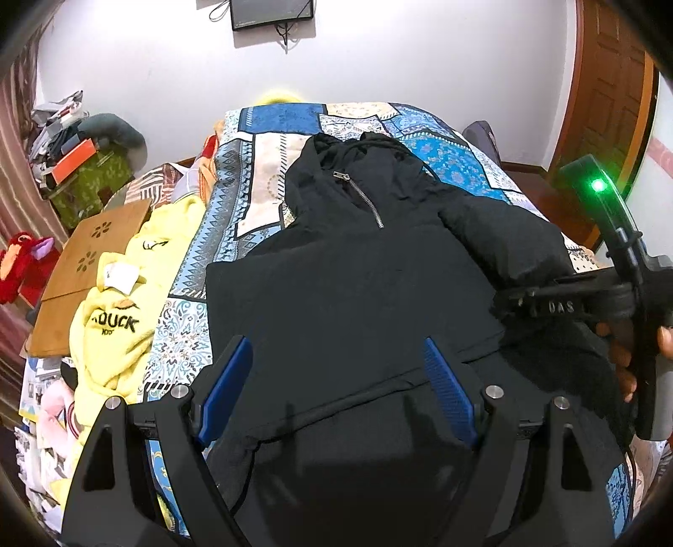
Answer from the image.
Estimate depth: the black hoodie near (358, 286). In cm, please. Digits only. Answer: 26.6
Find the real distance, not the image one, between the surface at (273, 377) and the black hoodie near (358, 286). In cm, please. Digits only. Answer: 12.3
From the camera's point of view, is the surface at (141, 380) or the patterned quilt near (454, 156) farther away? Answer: patterned quilt near (454, 156)
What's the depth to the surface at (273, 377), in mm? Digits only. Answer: 213
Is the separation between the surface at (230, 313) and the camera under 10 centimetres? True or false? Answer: False.
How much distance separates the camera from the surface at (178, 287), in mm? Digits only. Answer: 334
